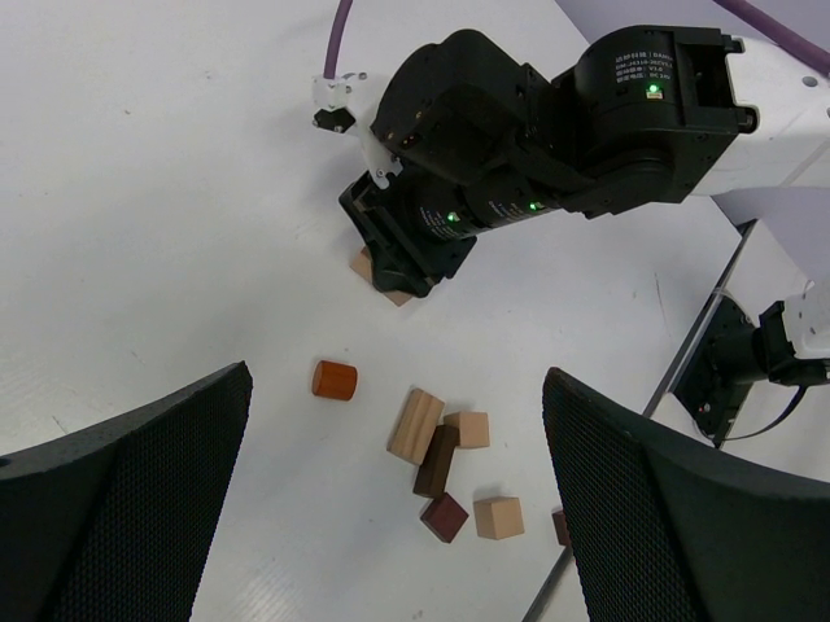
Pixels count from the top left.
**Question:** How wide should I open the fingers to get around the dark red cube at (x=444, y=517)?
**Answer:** 3.1 centimetres.

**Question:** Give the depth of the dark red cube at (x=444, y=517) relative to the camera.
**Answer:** 42.4 centimetres.

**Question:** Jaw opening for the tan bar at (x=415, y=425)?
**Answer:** 3.4 centimetres.

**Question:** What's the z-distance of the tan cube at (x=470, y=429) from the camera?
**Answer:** 44.1 centimetres.

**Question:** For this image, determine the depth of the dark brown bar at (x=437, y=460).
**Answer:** 42.3 centimetres.

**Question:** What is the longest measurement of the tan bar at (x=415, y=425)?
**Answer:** 6.2 centimetres.

